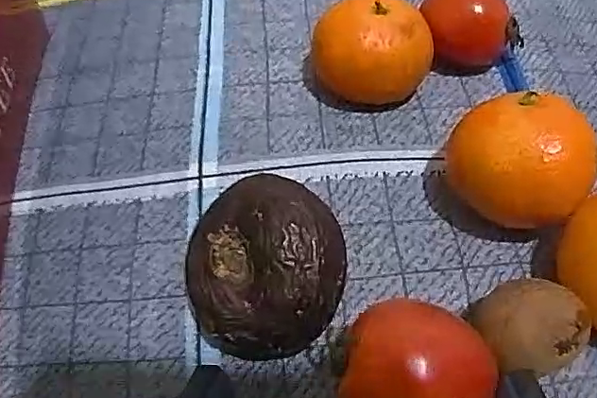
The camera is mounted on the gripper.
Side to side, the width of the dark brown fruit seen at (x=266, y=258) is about 3.7 centimeters.
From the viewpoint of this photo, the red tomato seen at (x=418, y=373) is 10.9 centimeters away.
